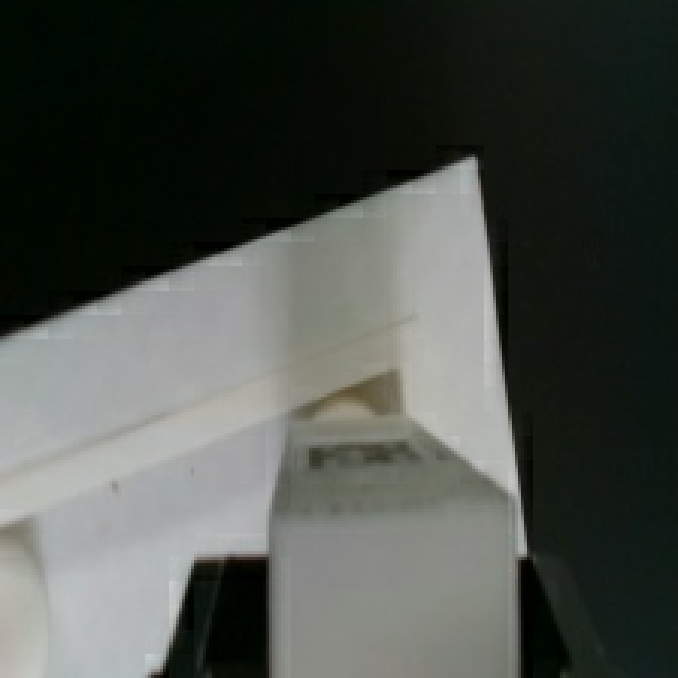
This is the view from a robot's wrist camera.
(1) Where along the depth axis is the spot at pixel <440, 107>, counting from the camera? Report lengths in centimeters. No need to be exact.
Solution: 15
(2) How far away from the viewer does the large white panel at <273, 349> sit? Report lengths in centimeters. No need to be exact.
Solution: 13
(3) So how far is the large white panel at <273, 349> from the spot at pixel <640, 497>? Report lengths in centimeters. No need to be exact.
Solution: 12
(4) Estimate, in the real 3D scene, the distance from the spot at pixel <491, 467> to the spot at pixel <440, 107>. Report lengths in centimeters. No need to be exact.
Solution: 7
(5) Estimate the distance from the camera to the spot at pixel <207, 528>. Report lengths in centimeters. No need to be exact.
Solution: 15
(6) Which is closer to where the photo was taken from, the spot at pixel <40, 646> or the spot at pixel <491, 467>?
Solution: spot at pixel <491, 467>
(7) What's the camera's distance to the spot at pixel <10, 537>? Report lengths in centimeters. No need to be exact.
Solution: 15
